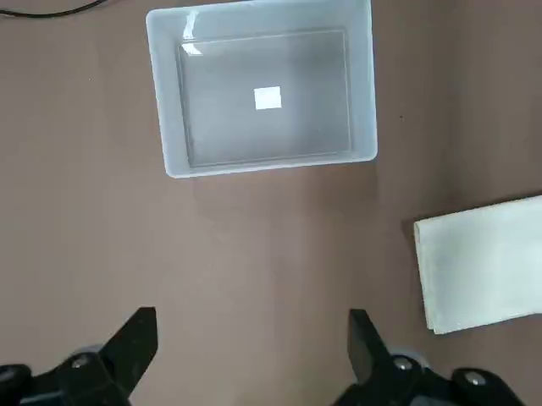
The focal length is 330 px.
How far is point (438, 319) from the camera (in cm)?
62.6
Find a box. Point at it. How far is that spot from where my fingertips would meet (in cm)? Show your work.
Where the fingertips would meet: pixel (255, 314), depth ~ 15.6 cm
Box: pixel (263, 165), depth ~ 54.0 cm
Ahead = object depth - fingertip depth = 54.0 - 15.6 = 38.4 cm
Right of the fingertips ~ -0.6 cm
Down from the fingertips ~ -12.0 cm
Straight-line distance = sqrt(ahead**2 + right**2 + down**2) = sqrt(38.4**2 + (-0.6)**2 + (-12.0)**2) = 40.2 cm
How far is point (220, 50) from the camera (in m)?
0.570
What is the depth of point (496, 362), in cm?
65.2
